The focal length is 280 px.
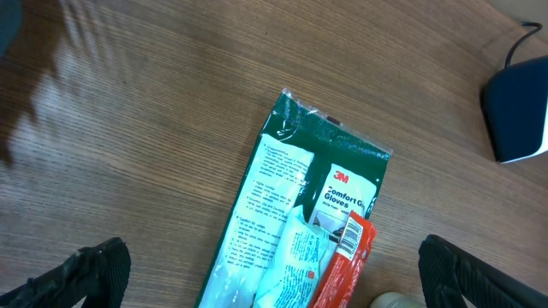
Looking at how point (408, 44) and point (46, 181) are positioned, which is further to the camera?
point (408, 44)

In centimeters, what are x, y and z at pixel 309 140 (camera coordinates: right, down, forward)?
(3.2, -1.3, 26.3)

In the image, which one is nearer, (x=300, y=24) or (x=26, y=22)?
(x=26, y=22)

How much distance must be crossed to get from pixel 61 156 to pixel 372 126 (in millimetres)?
290

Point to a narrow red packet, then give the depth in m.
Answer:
(348, 256), 0.222 m

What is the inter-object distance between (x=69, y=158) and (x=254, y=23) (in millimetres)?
203

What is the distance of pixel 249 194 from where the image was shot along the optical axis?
0.24 m

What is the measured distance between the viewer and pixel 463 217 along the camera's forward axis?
0.34 m

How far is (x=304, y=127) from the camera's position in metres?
0.26

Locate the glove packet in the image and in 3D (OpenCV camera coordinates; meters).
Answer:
(264, 190), at (-0.010, 0.031, 0.242)

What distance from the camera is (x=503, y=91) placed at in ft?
1.10

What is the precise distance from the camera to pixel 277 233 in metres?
0.24

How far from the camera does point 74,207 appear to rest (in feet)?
0.68

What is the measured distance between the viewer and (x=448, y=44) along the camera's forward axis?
1.199 ft

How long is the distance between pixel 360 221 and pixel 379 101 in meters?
0.15

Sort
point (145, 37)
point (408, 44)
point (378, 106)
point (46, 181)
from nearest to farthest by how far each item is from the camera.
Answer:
point (46, 181) → point (145, 37) → point (378, 106) → point (408, 44)

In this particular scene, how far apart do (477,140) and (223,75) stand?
1.089 feet

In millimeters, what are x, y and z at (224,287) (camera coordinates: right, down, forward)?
(-40, 106, 221)

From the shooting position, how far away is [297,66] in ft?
0.94
